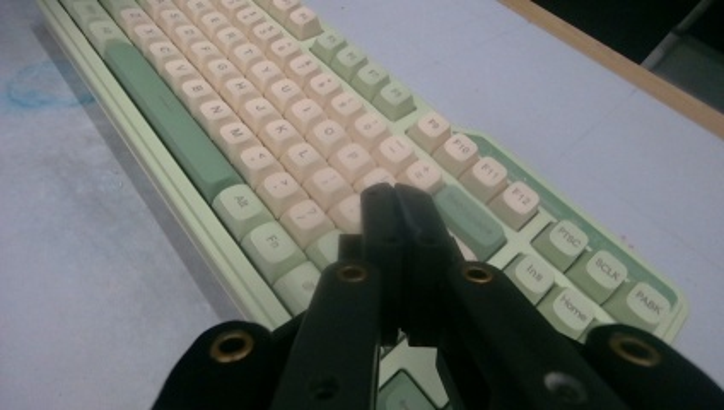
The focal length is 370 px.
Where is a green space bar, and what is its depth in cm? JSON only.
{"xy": [202, 161], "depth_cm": 16.5}
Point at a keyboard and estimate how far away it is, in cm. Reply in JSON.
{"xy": [265, 120], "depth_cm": 18.6}
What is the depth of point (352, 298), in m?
0.06
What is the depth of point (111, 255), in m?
0.16
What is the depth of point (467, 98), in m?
0.28
